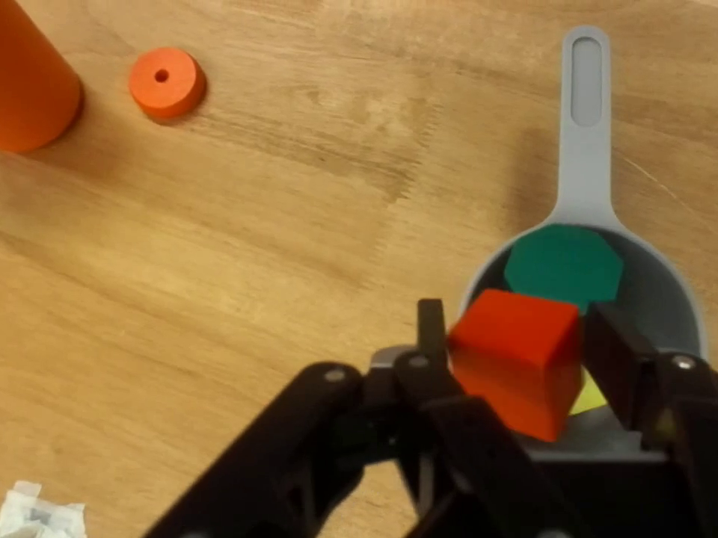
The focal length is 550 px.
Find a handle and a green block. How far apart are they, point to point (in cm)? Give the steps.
Handle: pixel (583, 200), depth ≈ 20.1 cm
Green block: pixel (564, 266), depth ≈ 18.6 cm
Difference across the image ≈ 2.7 cm
Depth difference = 20.1 − 18.6 = 1.5 cm
Distance = √(difference across the image² + depth difference²) = √(2.7² + 1.5²) = 3.1 cm
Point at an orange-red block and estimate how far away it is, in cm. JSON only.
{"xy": [514, 342], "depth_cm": 15.6}
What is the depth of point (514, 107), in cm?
27.6
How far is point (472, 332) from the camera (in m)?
0.16
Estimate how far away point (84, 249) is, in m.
0.27
